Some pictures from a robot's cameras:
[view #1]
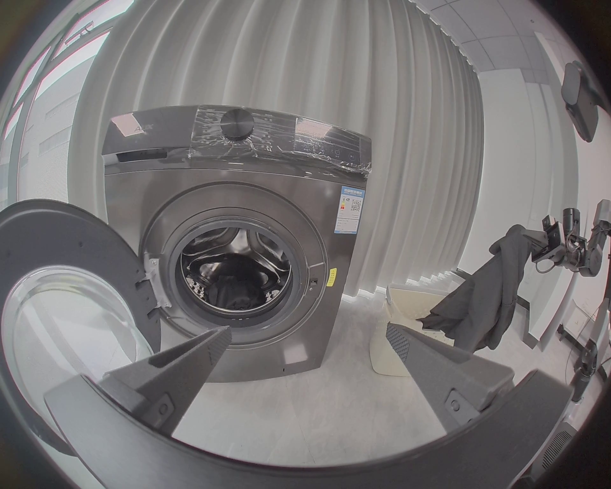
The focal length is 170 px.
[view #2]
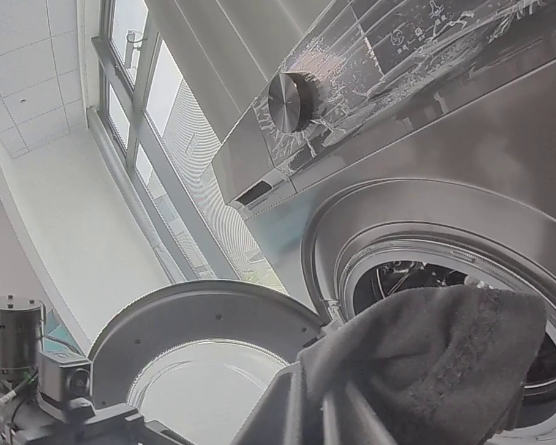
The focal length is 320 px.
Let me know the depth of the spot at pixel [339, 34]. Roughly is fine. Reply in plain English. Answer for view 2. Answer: Roughly 22 cm from the viewpoint.
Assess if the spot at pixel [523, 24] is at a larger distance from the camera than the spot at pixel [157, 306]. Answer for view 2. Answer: No
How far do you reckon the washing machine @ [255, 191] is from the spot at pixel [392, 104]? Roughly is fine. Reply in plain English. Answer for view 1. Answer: Estimated: 100 cm.
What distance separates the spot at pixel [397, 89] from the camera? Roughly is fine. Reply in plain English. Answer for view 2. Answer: It's about 20 cm away.
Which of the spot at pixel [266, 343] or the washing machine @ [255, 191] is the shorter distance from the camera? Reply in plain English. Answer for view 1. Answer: The washing machine @ [255, 191] is closer.
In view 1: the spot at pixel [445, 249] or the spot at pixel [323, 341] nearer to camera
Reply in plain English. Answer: The spot at pixel [323, 341] sits closer.
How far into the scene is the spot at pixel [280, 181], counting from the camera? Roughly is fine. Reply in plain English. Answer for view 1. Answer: Depth: 30 cm.
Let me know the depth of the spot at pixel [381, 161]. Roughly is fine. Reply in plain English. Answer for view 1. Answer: The camera is 83 cm from the spot at pixel [381, 161].
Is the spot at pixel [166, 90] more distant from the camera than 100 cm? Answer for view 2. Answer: Yes
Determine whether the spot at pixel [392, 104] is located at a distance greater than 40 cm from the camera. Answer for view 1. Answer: Yes
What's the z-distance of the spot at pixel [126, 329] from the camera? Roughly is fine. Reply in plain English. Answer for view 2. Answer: Close to 44 cm.
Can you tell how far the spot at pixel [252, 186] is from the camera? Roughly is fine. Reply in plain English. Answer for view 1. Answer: That's 29 cm.
